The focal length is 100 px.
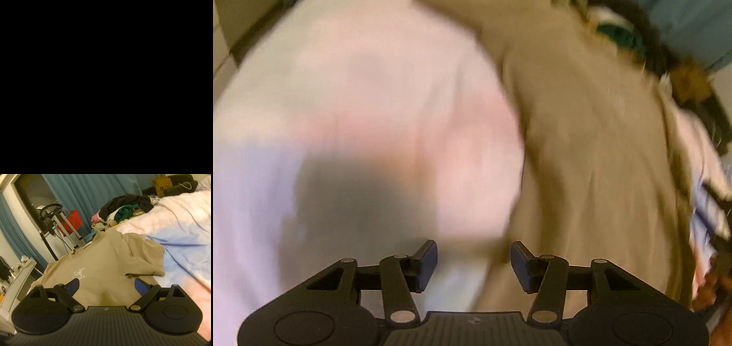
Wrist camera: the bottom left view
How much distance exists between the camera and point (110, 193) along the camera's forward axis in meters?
1.152

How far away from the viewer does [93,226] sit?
3.983ft

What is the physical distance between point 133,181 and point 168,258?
1314 mm

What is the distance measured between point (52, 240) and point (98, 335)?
1678 millimetres

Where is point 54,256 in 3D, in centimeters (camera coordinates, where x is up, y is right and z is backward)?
(0.3, -58.9, -97.9)

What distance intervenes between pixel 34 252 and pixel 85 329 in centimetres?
182.9

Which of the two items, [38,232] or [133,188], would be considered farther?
[38,232]

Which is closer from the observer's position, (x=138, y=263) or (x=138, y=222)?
(x=138, y=263)

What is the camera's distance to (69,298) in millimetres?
68

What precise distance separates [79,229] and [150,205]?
2.961ft

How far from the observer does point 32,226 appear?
1.235 m

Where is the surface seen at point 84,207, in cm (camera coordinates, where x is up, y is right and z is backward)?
(67.2, -30.7, -120.8)

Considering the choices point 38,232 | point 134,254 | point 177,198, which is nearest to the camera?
point 134,254

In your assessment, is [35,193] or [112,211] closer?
[112,211]

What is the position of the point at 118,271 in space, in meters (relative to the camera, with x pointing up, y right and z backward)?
(-0.039, 0.029, -0.241)

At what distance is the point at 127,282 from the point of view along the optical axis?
20.7cm

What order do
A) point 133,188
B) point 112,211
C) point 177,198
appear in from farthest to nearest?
point 133,188 → point 112,211 → point 177,198

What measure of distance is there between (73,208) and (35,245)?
0.942m

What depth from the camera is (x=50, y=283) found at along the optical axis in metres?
0.365

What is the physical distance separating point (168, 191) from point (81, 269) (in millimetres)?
946

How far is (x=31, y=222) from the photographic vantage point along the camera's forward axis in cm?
121.1

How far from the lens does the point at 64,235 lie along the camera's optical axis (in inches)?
42.49

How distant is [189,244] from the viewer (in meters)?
0.180
